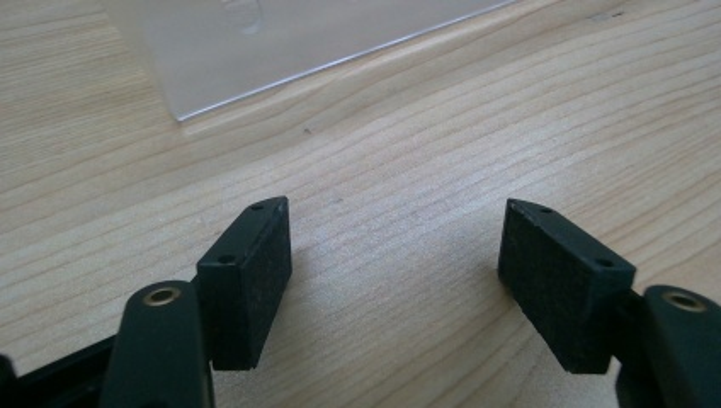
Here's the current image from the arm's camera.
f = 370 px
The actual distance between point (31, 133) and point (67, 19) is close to 2.7 inches.
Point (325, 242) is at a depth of 4.4 inches.
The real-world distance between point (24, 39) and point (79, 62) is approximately 1.2 inches.
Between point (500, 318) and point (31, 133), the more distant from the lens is point (31, 133).
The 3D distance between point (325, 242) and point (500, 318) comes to 2.1 inches.
